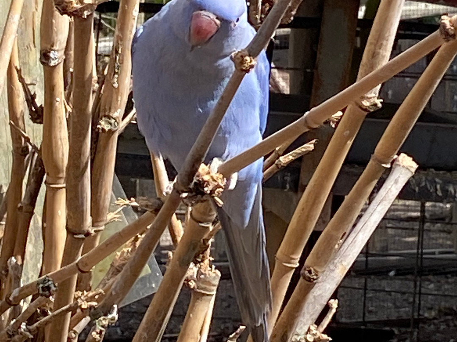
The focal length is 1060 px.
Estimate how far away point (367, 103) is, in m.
0.868
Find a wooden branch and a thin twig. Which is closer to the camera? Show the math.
Wooden branch: pixel (333, 105), depth ≈ 76.4 cm
Thin twig: pixel (289, 159), depth ≈ 94.5 cm
Compare the depths: 76.4 < 94.5
Closer to the camera: wooden branch
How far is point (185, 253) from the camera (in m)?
0.831
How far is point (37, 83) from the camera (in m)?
1.259
